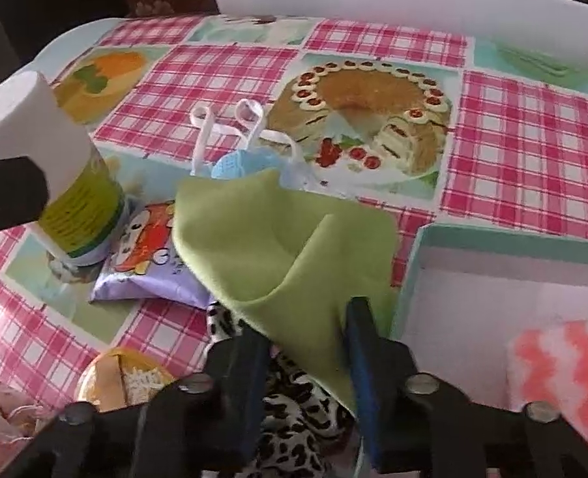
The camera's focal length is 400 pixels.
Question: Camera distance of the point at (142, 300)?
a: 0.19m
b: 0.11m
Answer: a

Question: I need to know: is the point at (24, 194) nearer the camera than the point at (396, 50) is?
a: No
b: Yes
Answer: b

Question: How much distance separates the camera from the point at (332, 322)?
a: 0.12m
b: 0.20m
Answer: a

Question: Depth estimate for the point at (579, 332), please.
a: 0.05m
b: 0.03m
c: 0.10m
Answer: c

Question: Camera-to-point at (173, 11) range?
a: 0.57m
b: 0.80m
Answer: a

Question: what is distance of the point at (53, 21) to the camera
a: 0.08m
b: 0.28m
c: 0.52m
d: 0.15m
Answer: c

